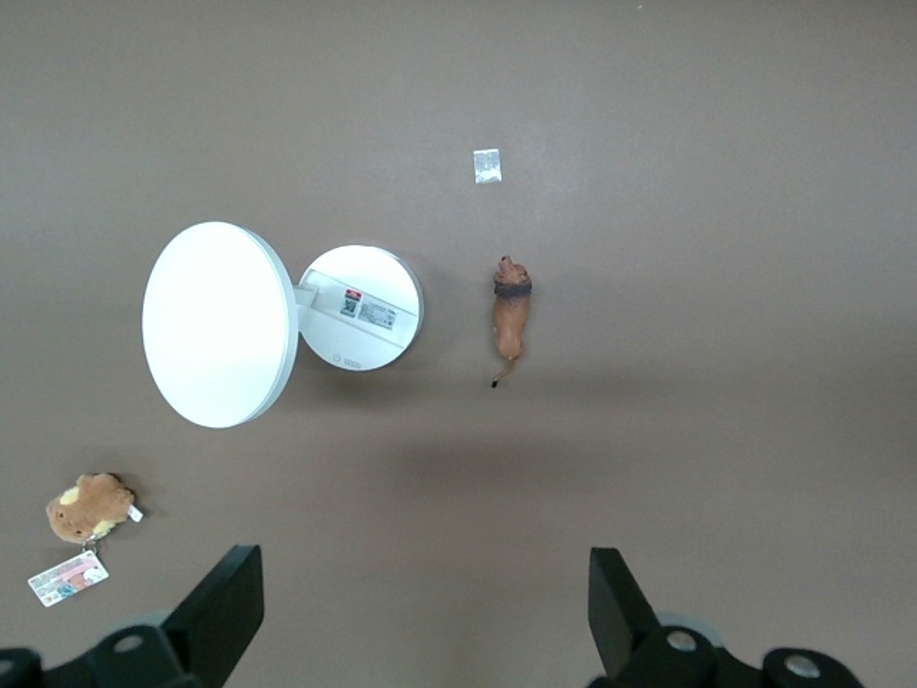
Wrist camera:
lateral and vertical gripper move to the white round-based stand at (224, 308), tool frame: Left 12.5 cm / up 7.2 cm.
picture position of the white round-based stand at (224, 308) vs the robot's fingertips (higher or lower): Higher.
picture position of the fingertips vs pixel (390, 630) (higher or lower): Higher.
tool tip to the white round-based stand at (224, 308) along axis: 15.6 cm.
